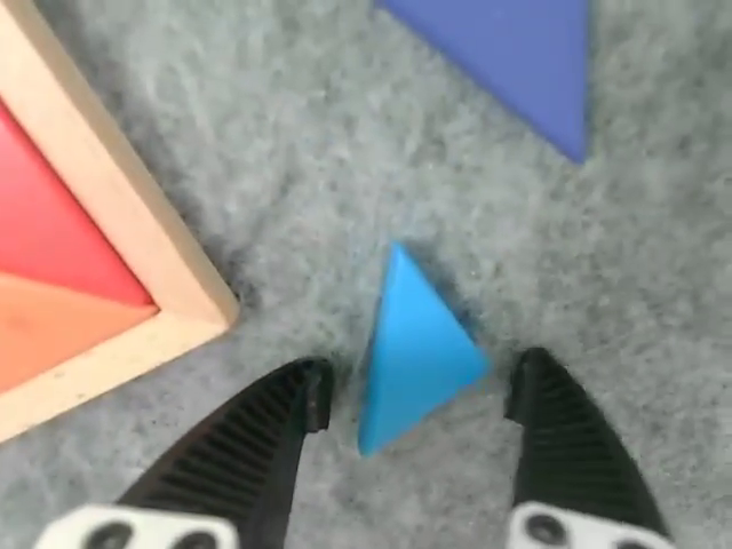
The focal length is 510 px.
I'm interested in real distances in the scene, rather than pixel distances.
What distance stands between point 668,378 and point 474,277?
0.054 metres

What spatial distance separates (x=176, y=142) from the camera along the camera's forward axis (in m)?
0.092

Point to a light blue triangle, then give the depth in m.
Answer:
[414, 349], 0.104 m

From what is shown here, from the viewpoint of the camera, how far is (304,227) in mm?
100

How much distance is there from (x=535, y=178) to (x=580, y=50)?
2.4 centimetres

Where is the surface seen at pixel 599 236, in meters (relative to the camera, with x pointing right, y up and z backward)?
(0.045, 0.008, -0.104)

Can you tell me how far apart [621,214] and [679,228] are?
1.3 centimetres

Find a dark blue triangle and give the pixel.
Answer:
[515,58]

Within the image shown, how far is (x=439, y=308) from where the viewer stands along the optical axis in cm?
10.1

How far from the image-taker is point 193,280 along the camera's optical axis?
0.307ft

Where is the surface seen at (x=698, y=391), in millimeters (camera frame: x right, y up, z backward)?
(75, -27, -122)

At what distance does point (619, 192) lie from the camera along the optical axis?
10.1cm

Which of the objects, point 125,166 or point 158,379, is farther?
point 158,379

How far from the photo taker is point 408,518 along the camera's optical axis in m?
0.132

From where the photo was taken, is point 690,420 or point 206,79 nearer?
point 206,79

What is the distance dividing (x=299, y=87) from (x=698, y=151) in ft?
0.248

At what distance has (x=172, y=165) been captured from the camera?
9.3 cm

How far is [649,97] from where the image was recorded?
0.308ft
